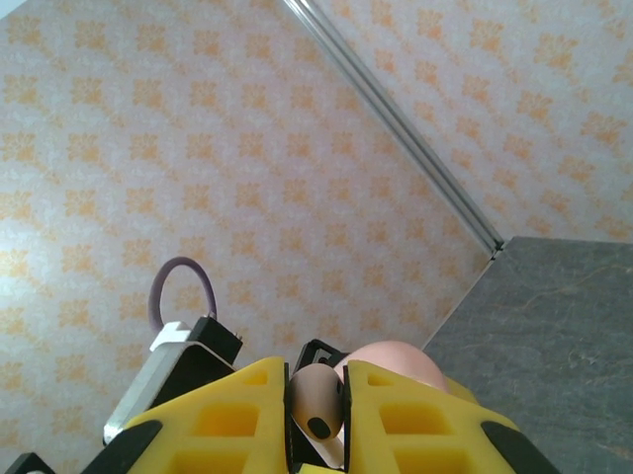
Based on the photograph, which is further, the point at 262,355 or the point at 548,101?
the point at 262,355

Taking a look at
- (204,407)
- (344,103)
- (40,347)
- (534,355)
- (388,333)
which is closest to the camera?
(204,407)

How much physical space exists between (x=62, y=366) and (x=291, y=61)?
0.691m

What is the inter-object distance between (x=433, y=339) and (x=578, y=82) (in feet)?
1.695

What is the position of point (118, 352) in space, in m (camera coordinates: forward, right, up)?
(0.680, -0.359, -0.210)

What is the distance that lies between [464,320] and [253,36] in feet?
2.253

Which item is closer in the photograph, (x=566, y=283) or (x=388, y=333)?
(x=566, y=283)

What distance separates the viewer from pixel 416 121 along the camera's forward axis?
2.612ft

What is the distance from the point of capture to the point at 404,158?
84.2 centimetres

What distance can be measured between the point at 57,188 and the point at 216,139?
0.906 feet

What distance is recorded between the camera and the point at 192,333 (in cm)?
17.0

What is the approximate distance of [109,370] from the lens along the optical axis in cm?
67.7

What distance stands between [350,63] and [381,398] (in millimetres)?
800

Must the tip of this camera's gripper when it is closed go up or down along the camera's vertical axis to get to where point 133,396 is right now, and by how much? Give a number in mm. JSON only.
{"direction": "down", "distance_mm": 26}

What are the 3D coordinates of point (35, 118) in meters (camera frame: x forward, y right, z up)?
(0.629, -0.469, 0.189)

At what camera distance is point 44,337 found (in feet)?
2.112

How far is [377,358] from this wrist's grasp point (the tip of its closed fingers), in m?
0.038

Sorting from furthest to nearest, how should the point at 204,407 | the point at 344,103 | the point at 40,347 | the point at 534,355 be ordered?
the point at 344,103, the point at 40,347, the point at 534,355, the point at 204,407

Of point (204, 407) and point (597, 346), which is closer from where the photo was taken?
point (204, 407)

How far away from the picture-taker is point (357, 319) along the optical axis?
824 mm

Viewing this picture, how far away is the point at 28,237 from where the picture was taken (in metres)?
0.632

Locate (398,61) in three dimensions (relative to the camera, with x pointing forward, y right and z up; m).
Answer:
(0.700, 0.141, 0.314)

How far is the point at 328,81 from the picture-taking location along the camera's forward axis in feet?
2.563

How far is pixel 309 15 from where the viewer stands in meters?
0.747

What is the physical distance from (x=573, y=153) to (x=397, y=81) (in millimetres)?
336

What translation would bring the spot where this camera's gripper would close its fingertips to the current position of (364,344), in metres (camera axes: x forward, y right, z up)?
(0.738, 0.094, -0.203)

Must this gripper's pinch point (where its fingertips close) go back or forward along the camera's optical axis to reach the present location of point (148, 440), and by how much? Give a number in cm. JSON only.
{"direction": "back", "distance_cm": 3.5}
